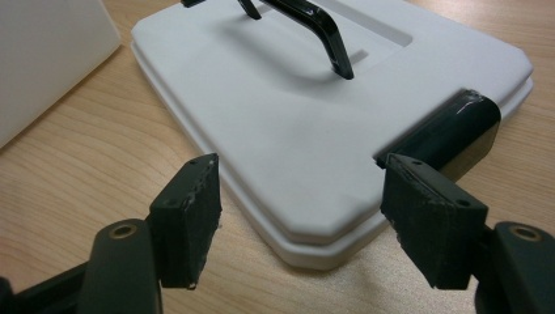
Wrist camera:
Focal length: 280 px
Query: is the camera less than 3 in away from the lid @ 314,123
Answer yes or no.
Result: No
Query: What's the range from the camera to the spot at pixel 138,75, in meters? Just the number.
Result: 0.23
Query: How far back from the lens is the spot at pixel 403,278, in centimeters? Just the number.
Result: 13
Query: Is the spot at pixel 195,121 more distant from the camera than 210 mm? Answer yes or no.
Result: No
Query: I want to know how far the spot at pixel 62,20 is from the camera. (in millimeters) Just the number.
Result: 199
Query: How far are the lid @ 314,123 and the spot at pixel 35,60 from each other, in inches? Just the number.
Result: 8
